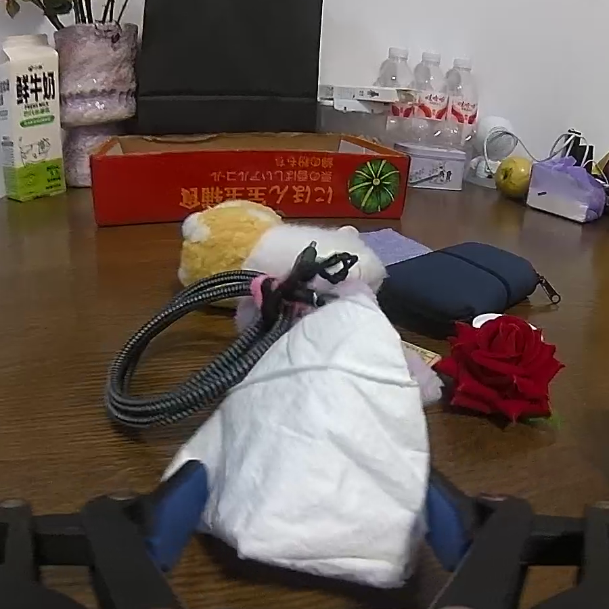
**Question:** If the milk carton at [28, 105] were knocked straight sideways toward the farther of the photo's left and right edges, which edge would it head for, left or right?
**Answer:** Right.

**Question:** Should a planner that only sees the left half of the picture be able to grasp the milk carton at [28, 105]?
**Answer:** Yes.

